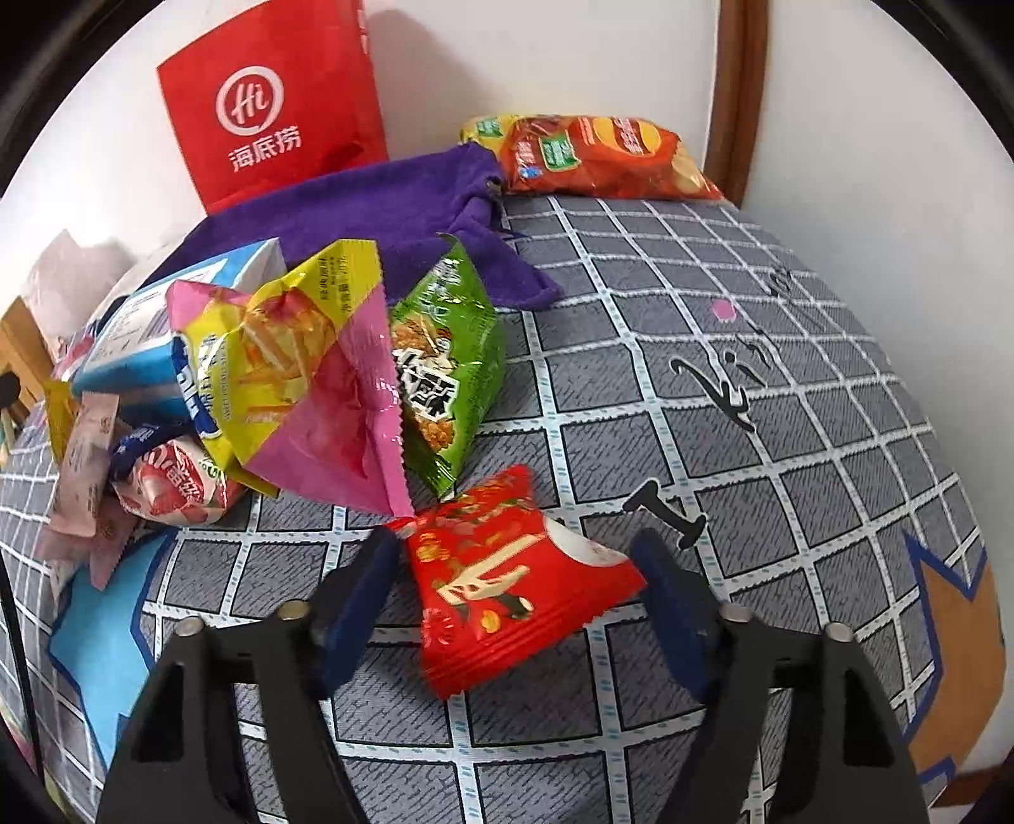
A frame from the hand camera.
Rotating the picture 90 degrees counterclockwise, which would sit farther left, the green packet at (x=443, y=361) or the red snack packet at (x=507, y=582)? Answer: the green packet
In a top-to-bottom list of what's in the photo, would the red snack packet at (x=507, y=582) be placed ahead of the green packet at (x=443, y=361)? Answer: no
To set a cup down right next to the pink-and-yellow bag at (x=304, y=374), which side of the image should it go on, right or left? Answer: left
